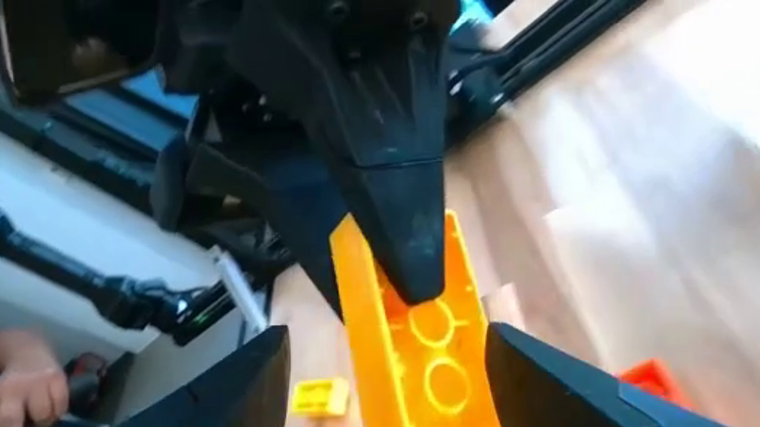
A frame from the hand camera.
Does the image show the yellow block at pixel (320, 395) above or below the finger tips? The yellow block at pixel (320, 395) appears below the finger tips in the image.
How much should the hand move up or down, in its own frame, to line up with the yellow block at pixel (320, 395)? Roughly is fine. It's 24 cm down in the gripper's frame.
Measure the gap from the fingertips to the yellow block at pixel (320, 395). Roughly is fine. 39 cm, roughly.
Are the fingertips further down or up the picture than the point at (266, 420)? The fingertips are further up in the picture.
